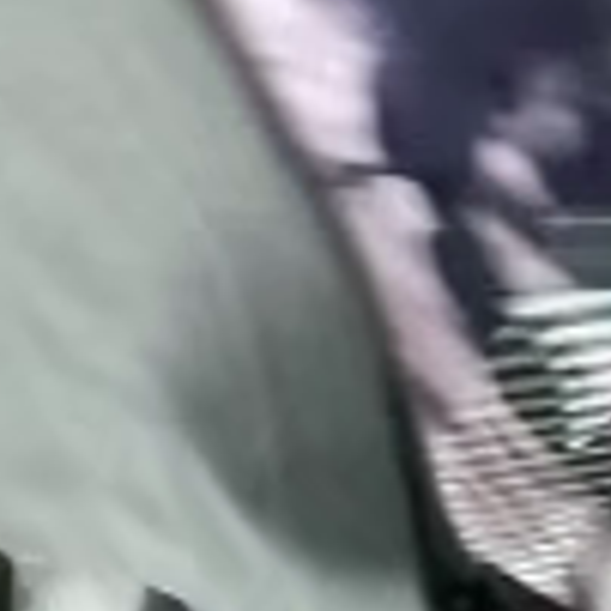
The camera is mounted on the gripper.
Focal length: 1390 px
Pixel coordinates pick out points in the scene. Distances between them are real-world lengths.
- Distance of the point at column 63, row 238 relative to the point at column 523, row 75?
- 2.9 in
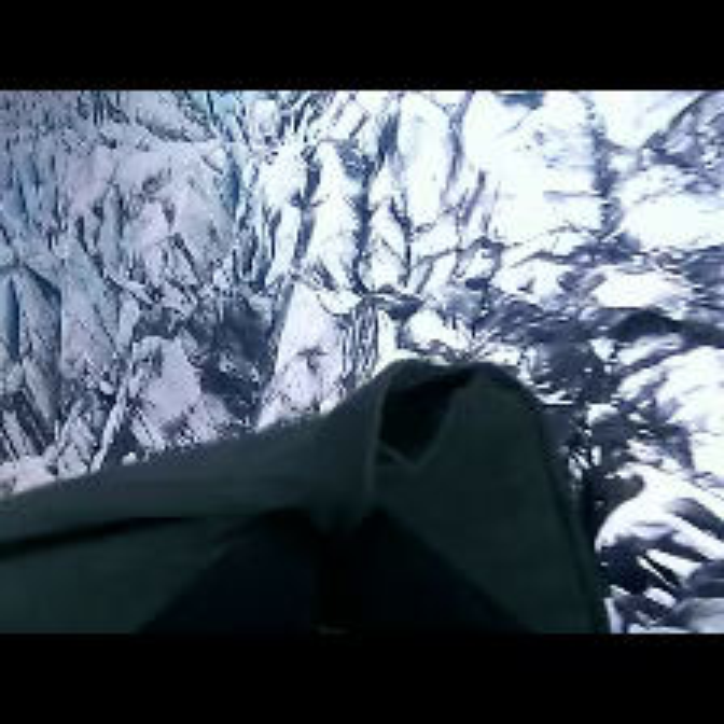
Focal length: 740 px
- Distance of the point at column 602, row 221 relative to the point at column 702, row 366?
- 2.9 in
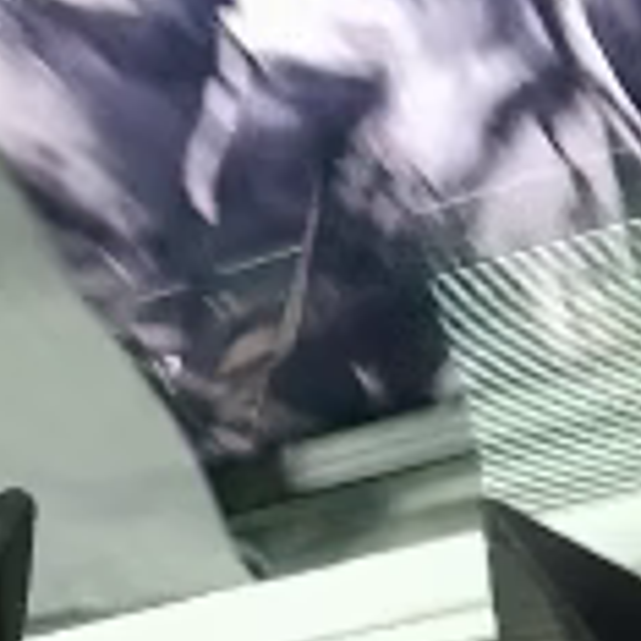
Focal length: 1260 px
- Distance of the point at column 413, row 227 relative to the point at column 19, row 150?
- 3.3 in
